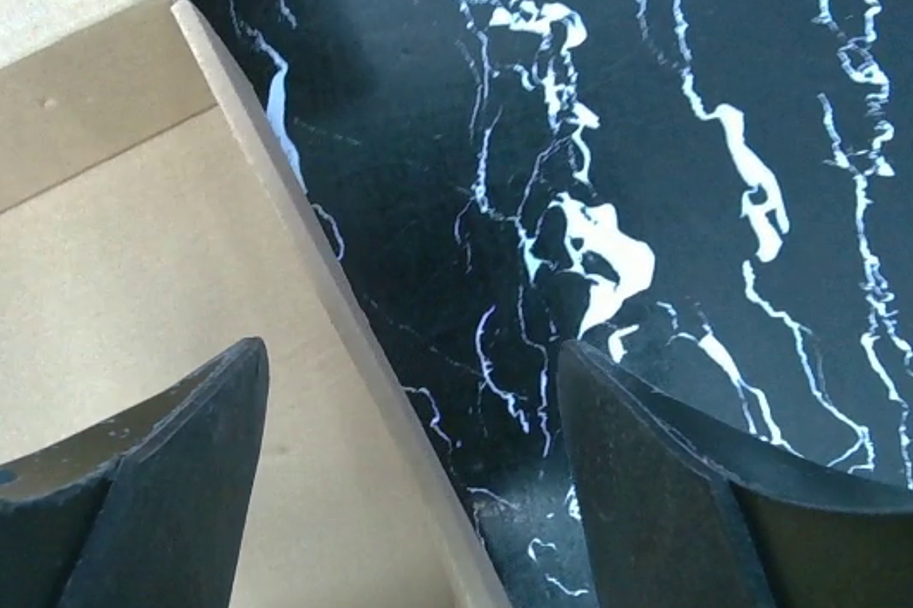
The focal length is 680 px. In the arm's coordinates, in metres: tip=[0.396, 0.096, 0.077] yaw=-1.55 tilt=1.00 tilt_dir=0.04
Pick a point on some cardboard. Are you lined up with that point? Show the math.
Cardboard: pixel (64, 252)
Spot straight below the gripper: (421, 357)
Gap right in the image ≈ -0.114 m
Gap up in the image ≈ 0.034 m
Image right, in the arm's axes = (cos(yaw), sin(yaw)) = (cos(-1.55), sin(-1.55)) = (0.021, -1.000)
Image up, in the arm's axes = (-sin(yaw), cos(yaw)) = (1.000, 0.021)
Move = gap right × image right + gap up × image up = -0.114 × (0.021, -1.000) + 0.034 × (1.000, 0.021) = (0.032, 0.115) m
New position = tip + move = (0.396, 0.096) + (0.032, 0.115) = (0.428, 0.211) m
Distance to move = √(0.032² + 0.115²) = 0.119 m
Lined up (within 0.02 m)? 0.119 ≥ 0.02, so no
